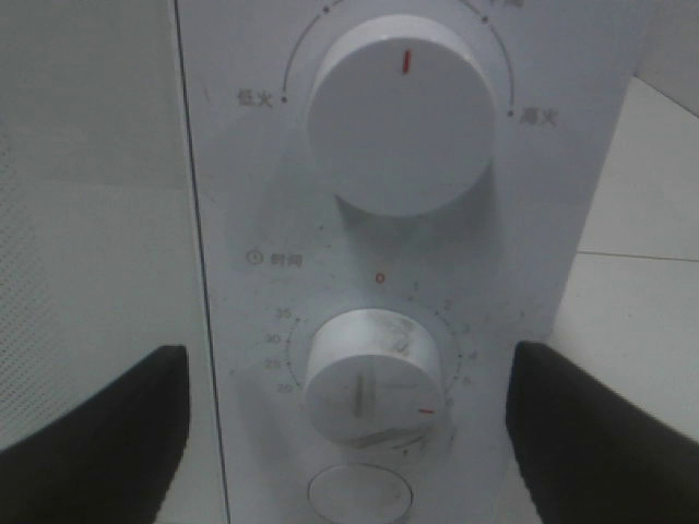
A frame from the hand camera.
Taking the point where the gripper's fingers meet when closed as the origin, give the x, y, z location of the round button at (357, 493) in millimetres along the camera axes, x right, y down, z forward.
(3, 55, 66)

Tell me where the timer knob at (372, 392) is, measured from the fingertips: x, y, z in millimetres, camera axes x right, y down, z forward.
(6, 7, 18)

